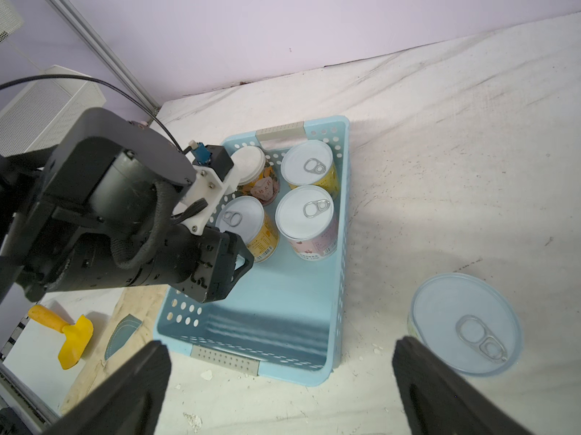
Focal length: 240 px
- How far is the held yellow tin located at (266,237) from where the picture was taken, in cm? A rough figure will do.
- It's 34 cm away.
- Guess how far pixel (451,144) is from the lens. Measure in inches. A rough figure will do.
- Around 14 in.
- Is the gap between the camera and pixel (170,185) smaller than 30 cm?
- yes
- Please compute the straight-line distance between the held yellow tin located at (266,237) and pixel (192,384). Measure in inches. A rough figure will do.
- About 8 in apart.
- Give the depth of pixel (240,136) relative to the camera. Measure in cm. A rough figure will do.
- I'd say 39 cm.
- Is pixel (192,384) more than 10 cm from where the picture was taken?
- yes
